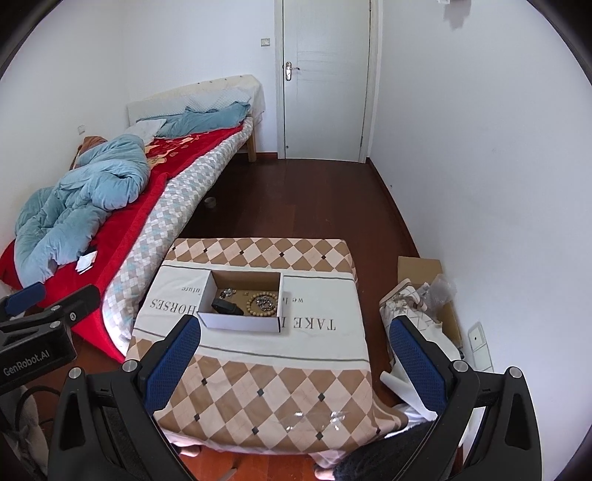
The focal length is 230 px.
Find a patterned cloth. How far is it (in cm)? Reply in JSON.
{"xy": [184, 192], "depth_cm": 93.3}
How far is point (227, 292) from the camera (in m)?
0.57
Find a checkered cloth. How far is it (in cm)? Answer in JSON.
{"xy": [235, 406], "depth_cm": 36.6}
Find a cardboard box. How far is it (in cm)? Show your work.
Location: (247, 283)
Opposite edges: (238, 331), (242, 270)
Size in pixels = √((242 − 238)² + (331 − 270)²) = 61 px
Physical size ≈ 14.4 cm
Depth = focal length × physical size / size in pixels = 230 × 14.4 / 61 = 54.3 cm
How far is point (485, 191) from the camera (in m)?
0.60
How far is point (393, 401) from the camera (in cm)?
68.2
